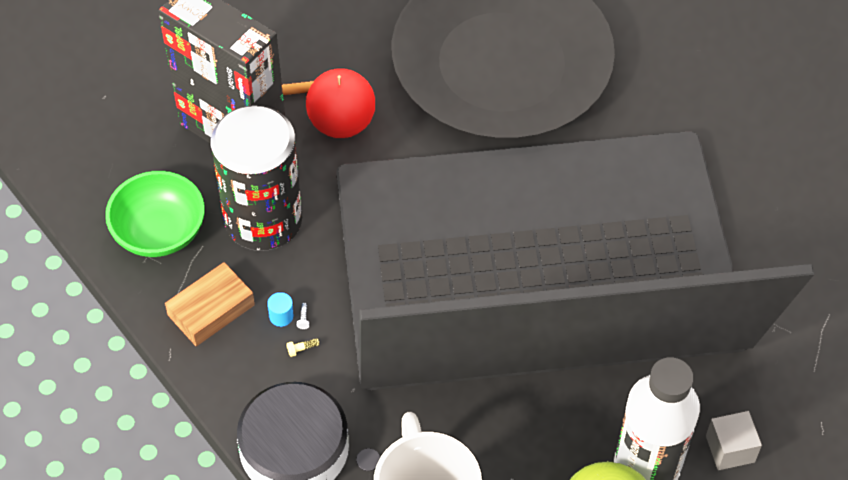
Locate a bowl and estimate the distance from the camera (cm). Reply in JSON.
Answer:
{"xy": [155, 213], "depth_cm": 143.6}

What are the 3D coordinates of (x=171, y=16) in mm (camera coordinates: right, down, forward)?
(-202, -179, 1356)

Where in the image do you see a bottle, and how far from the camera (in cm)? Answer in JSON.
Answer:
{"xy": [659, 421], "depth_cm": 121.2}

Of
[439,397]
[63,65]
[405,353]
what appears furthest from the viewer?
[63,65]

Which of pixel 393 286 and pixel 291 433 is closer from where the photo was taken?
pixel 291 433

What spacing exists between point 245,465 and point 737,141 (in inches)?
20.57

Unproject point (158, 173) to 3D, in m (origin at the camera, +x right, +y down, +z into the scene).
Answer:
(-0.224, -0.056, 1.430)

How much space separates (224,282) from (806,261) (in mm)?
486

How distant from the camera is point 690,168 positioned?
57.30 inches

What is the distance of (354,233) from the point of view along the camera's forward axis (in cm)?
141.7

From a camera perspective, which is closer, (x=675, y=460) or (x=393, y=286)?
(x=675, y=460)

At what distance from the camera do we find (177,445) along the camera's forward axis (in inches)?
90.61

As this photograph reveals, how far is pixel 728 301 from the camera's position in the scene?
4.010 feet

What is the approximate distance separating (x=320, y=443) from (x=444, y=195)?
0.862 feet

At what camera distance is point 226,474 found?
89.73 inches

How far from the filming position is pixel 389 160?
1458 mm

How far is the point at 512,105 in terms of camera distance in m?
1.50

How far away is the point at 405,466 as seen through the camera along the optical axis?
4.072 ft

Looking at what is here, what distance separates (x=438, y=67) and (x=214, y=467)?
93.9cm
